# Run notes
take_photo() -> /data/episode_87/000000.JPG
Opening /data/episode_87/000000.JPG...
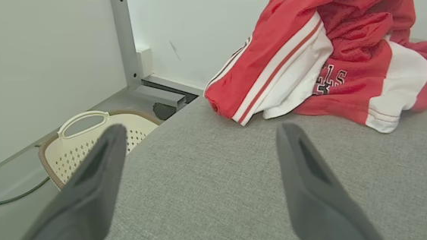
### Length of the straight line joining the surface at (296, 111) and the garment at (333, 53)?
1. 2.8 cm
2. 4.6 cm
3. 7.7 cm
3. 7.7 cm

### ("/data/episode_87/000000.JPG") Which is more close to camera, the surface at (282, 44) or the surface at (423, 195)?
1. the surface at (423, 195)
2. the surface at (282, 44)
1. the surface at (423, 195)

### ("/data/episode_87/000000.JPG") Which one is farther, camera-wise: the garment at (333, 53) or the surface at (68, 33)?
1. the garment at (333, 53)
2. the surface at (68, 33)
2. the surface at (68, 33)

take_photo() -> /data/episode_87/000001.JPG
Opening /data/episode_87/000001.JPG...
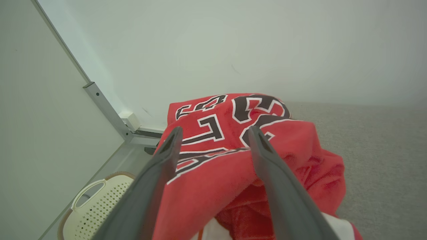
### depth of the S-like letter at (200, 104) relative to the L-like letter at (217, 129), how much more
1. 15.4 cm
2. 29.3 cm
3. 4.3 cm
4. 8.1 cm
3. 4.3 cm

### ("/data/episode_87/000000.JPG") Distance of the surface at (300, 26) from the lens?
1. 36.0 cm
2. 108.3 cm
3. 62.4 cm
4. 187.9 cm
1. 36.0 cm

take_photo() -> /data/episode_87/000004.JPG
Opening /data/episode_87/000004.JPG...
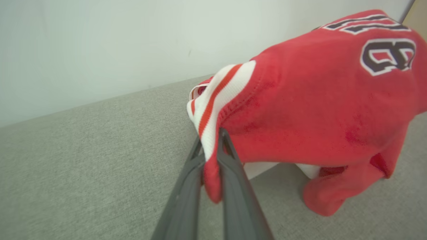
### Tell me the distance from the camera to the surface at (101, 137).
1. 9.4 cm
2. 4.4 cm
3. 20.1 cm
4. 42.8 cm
3. 20.1 cm

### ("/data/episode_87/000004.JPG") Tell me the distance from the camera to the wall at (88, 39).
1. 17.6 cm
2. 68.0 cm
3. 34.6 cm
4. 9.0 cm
3. 34.6 cm

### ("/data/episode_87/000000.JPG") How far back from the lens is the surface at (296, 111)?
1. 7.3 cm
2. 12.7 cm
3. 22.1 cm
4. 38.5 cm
4. 38.5 cm

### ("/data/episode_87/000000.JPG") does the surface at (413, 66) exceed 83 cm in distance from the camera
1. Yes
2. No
2. No

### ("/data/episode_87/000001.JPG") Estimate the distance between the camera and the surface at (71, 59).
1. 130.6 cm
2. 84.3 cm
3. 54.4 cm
3. 54.4 cm

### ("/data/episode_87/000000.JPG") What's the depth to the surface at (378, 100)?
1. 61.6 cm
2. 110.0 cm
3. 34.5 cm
3. 34.5 cm

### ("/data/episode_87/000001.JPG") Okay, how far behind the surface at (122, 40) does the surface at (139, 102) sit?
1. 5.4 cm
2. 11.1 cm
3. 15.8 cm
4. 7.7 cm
3. 15.8 cm

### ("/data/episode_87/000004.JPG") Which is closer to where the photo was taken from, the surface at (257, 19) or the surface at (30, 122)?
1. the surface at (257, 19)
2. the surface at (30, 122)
2. the surface at (30, 122)

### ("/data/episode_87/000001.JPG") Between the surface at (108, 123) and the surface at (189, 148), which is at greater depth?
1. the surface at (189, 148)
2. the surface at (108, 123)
2. the surface at (108, 123)

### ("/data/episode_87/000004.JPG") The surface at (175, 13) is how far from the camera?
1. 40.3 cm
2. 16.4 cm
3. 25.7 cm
1. 40.3 cm

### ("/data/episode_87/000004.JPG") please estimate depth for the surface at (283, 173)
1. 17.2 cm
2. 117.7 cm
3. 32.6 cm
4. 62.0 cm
1. 17.2 cm

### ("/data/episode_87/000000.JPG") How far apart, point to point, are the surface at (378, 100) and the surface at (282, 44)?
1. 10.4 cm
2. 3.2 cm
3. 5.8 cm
1. 10.4 cm

